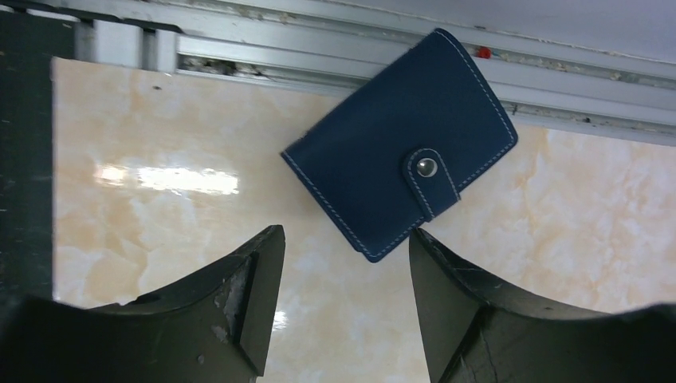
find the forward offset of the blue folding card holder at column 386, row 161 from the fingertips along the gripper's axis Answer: 0.04 meters forward.
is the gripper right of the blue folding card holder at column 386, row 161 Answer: no
